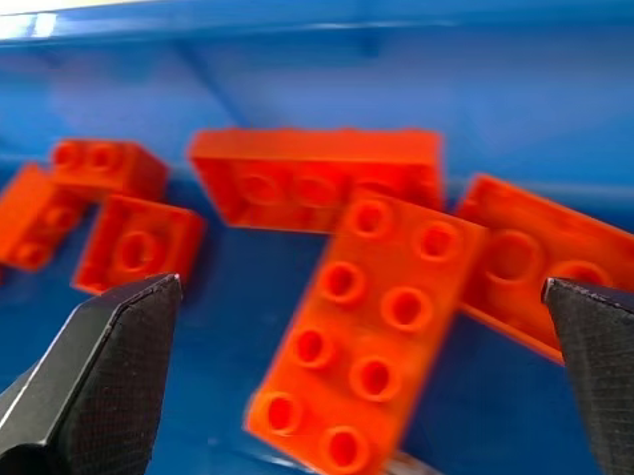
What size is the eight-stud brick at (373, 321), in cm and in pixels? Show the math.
Physical span ≈ 6.2 cm
Endpoints: (305, 463), (428, 209)
Span in the image = √((428 - 305)² + (463 - 209)²) = 282 px
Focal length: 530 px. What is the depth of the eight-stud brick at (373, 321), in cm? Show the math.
Distance = focal length · physical span / span in the image = 530 · 6.2 / 282 = 11.7 cm
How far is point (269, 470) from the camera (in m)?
0.136
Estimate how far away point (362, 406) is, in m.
0.112
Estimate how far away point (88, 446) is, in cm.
6.2
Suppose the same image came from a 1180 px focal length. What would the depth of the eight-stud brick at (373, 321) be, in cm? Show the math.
Distance = focal length · physical span / span in the image = 1180 · 6.2 / 282 = 25.9 cm
